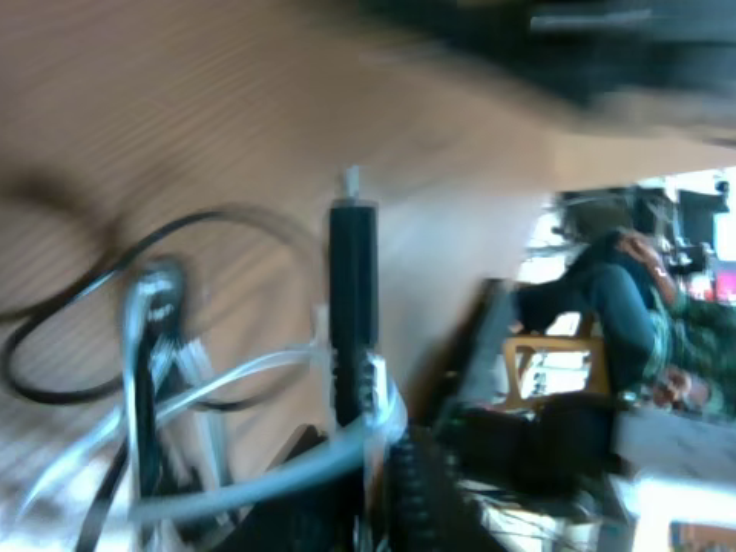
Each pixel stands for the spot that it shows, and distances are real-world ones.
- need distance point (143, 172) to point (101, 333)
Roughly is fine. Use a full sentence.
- Between point (143, 172) and point (101, 333), the distance is 8 cm.
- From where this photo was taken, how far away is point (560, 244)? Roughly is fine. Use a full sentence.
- The range from the camera to point (560, 244) is 310 cm.
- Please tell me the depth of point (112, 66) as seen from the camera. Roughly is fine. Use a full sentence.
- The estimated depth of point (112, 66) from the camera is 22 cm.
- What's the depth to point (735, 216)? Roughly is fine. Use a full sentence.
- The image puts point (735, 216) at a depth of 220 cm.
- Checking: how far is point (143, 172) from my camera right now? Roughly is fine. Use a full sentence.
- Seen from the camera, point (143, 172) lies at a depth of 24 cm.
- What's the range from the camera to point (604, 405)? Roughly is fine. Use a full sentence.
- The distance from the camera to point (604, 405) is 36 cm.
